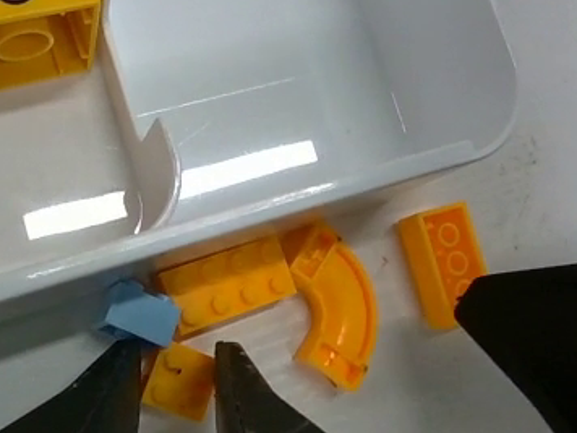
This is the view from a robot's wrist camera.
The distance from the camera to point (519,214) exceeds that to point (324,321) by 3.7 centimeters.
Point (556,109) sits 21.7 centimeters from the camera.
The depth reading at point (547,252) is 20.4 centimeters.
